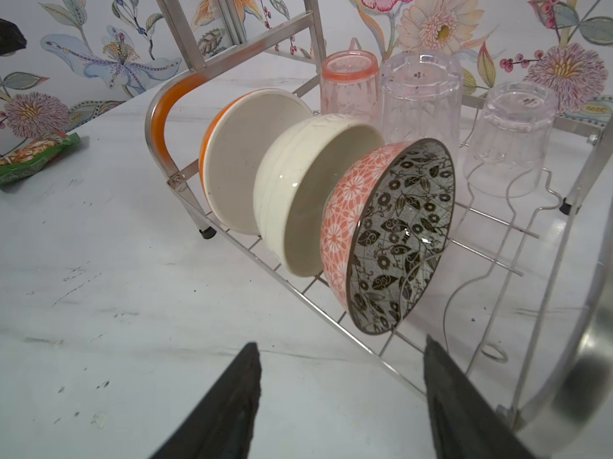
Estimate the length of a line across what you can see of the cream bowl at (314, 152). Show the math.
Real size ≈ 9.0 cm
Edges: (273, 251), (340, 115)
Apparent size = sqrt((340 - 273)^2 + (251 - 115)^2) = 152 px
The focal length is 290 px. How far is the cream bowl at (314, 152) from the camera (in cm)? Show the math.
Depth = focal length * real size / apparent size = 290 * 9.0 / 152 = 17.2 cm
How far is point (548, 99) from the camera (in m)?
0.217
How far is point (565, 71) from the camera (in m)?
0.393
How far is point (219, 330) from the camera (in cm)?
26.0
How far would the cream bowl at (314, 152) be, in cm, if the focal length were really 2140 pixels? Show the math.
Depth = focal length * real size / apparent size = 2140 * 9.0 / 152 = 126.7 cm
